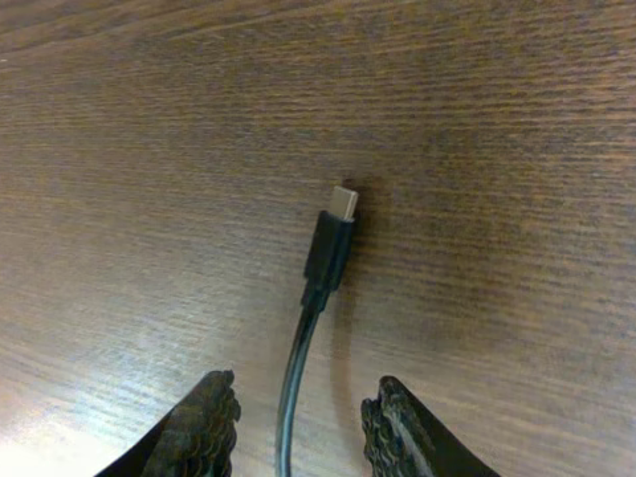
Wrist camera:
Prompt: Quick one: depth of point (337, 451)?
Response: 135 millimeters

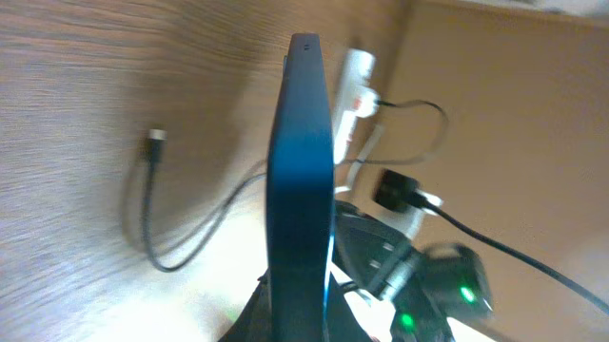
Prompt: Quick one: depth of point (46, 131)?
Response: 170 millimeters

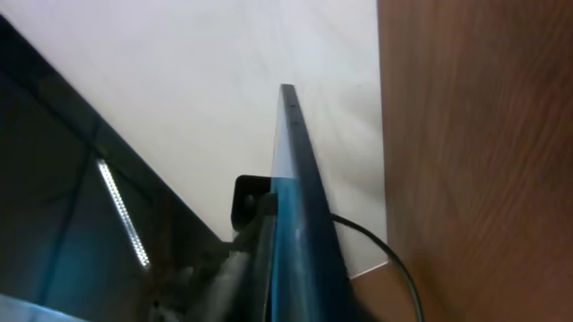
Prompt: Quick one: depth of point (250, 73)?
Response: 393 millimeters

